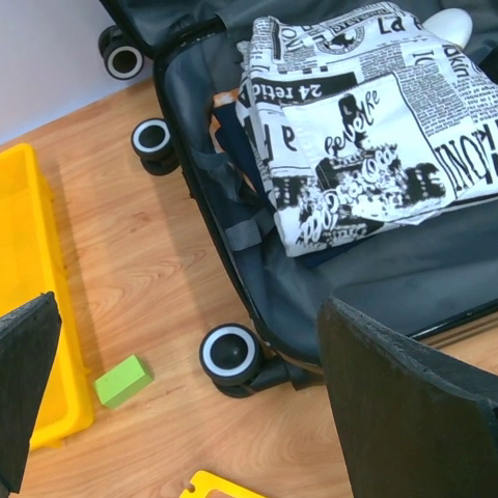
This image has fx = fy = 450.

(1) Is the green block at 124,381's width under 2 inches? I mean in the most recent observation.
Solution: yes
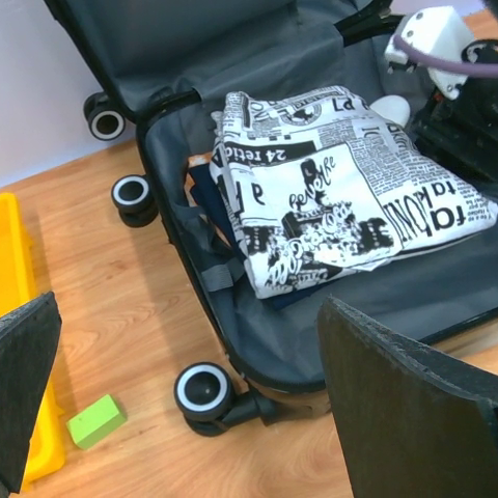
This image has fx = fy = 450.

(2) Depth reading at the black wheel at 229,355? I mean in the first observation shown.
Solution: The depth is 14.9 inches.
